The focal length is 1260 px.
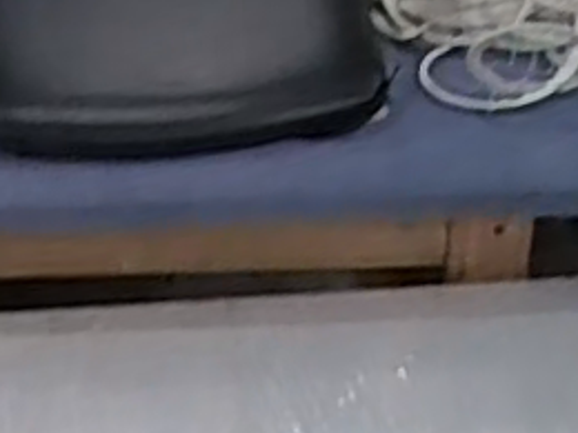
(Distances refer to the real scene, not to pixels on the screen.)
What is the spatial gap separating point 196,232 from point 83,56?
0.220m

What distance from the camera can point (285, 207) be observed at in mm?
1304

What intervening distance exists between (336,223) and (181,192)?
0.538 ft

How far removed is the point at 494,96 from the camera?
1302 millimetres

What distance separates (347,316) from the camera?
4.192 feet

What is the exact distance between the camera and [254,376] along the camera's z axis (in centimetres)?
118.0

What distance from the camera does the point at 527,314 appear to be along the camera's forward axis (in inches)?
48.49

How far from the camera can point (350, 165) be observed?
1.287 metres

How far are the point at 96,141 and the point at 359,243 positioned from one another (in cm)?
28.7

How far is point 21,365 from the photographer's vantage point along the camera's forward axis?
120.5cm

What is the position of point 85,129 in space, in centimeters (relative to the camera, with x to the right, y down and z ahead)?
(-20.5, -8.7, 128.2)

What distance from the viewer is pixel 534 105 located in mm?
1301

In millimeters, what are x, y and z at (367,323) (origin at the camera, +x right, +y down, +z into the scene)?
(80, 108, 1261)

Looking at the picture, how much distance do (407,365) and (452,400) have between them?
0.067 metres

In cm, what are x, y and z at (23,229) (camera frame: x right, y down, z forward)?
(-26.9, 1.4, 128.7)

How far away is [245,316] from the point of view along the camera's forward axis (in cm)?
128.9
